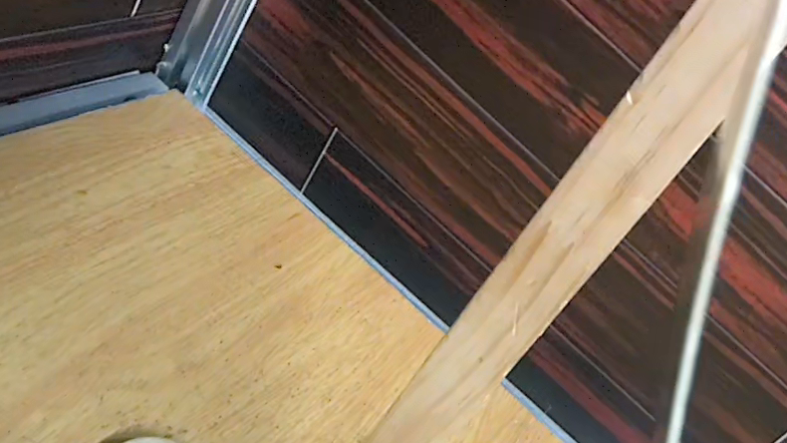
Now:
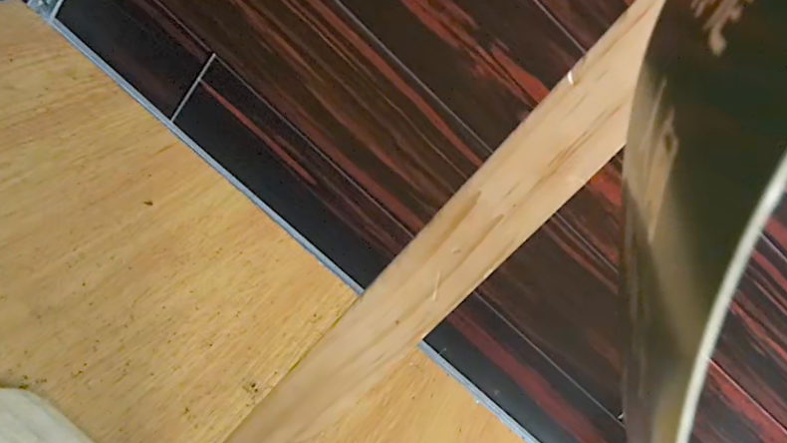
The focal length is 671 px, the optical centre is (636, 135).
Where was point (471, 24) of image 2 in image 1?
[562, 82]
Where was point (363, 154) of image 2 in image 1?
[466, 214]
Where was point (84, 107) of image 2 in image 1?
[225, 181]
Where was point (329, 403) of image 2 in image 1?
out of view
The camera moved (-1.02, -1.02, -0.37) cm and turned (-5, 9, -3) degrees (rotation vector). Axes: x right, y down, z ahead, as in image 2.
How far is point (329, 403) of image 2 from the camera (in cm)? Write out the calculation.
Same point in image 1: out of view, so can't triangulate
Estimated depth ≈ 26.8 cm
